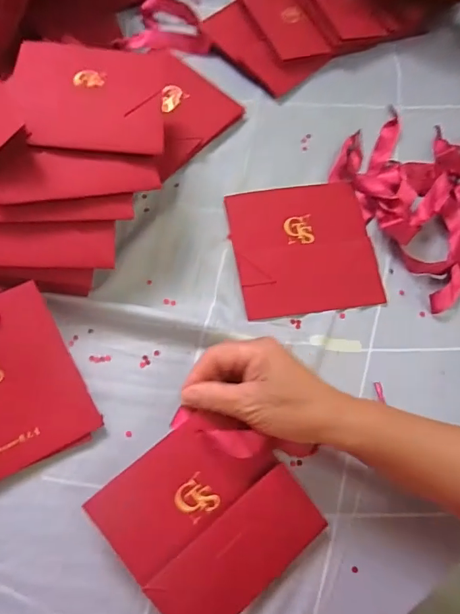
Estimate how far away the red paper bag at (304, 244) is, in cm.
43.2
